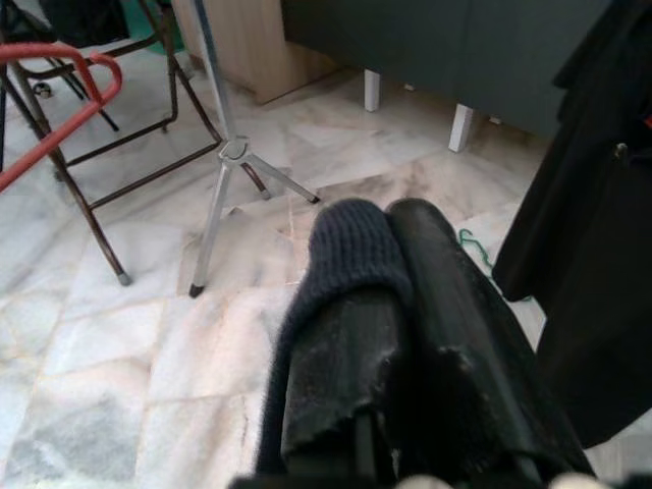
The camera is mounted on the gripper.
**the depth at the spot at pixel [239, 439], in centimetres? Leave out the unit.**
76.1

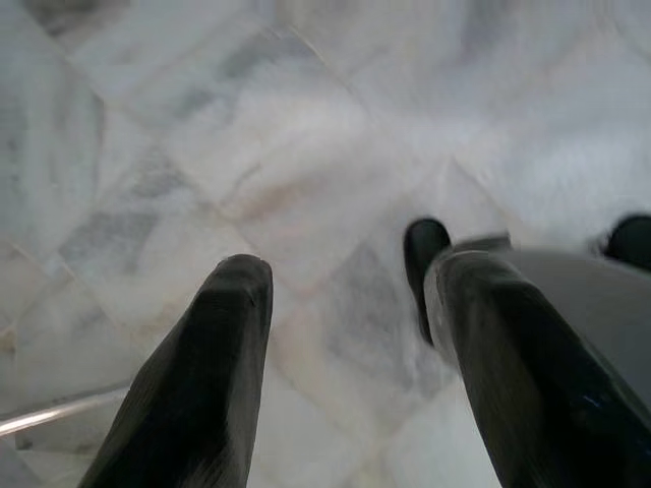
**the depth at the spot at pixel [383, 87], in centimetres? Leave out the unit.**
60.8

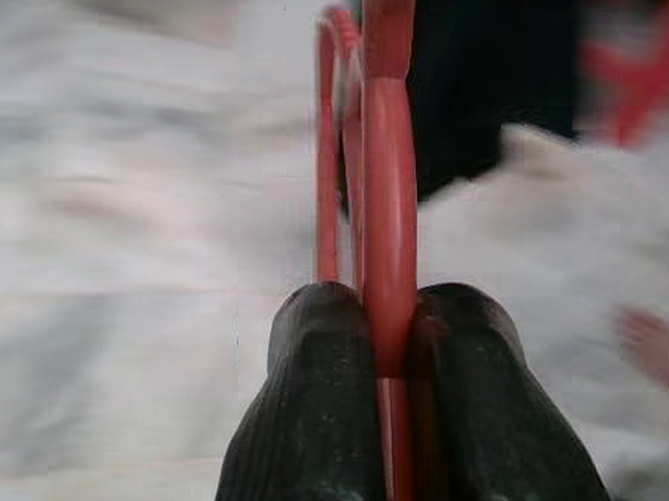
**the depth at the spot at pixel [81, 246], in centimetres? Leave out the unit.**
87.6

